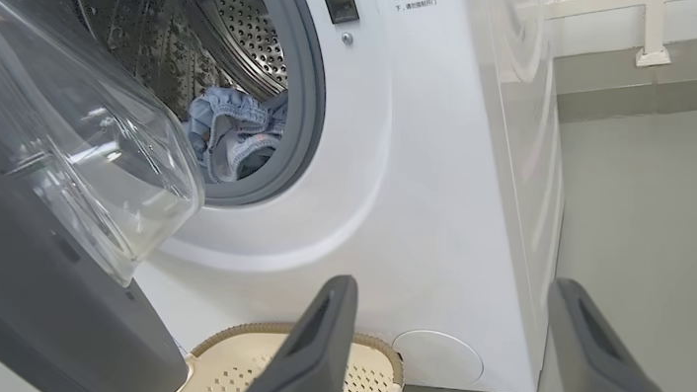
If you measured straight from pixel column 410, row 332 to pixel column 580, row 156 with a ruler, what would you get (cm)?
My estimate is 60.5 centimeters.
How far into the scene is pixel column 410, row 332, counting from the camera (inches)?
Looks like 19.8 inches.
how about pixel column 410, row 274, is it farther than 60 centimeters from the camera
no
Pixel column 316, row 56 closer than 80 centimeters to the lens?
yes
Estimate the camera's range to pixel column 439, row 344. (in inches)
Close to 19.5 inches.
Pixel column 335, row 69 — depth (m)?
0.390 meters, roughly.
